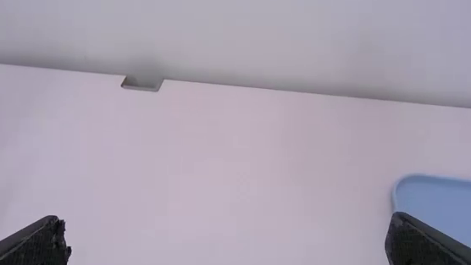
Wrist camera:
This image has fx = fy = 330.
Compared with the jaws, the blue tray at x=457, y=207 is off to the right.
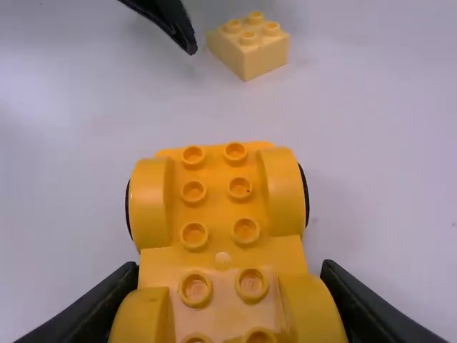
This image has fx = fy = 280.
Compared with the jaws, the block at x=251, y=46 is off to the right.
